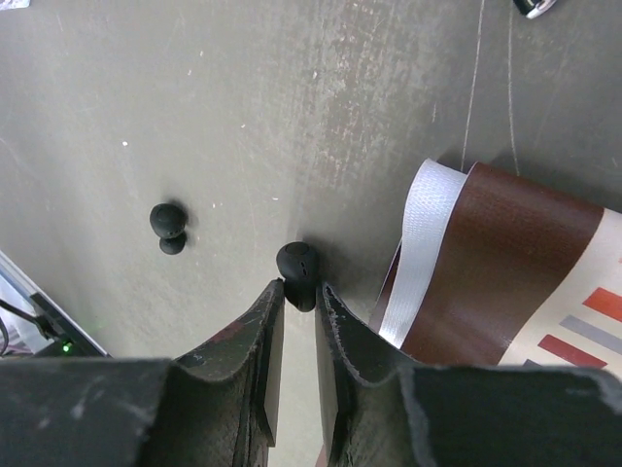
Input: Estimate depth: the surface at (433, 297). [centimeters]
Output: 11.7
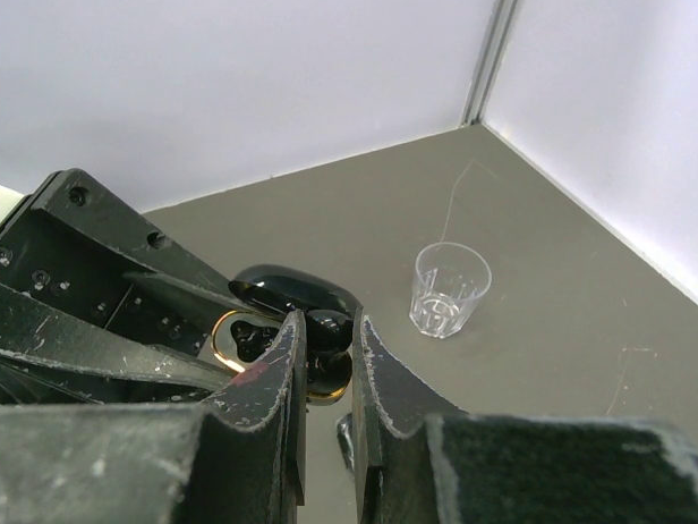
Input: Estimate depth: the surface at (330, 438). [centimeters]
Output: 44.7
